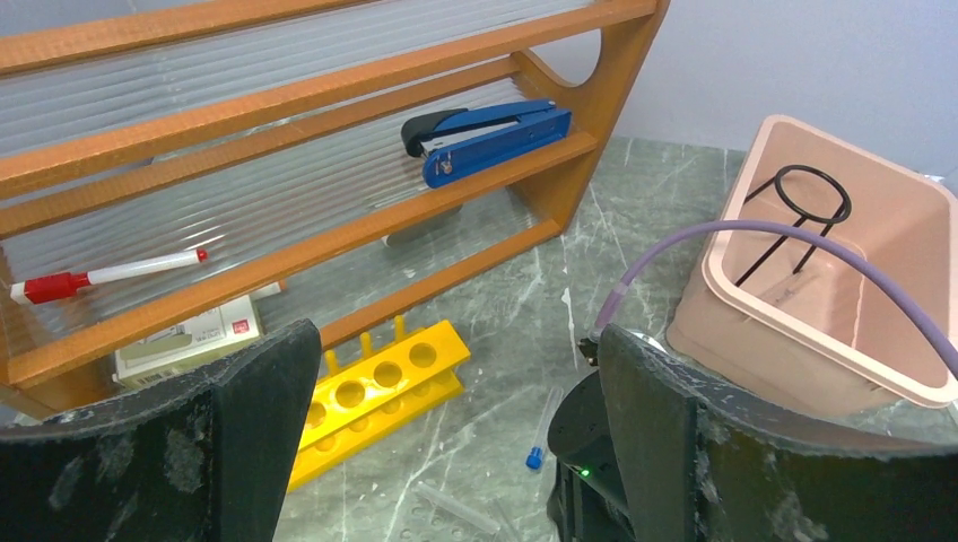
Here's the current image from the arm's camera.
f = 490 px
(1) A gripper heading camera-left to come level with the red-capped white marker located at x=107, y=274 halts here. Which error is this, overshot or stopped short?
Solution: Stopped short
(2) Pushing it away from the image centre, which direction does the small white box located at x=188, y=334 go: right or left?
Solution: Left
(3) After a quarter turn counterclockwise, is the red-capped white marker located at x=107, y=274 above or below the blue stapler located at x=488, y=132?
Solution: Below
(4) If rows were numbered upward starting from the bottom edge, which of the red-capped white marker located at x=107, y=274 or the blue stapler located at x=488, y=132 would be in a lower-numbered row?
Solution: The red-capped white marker
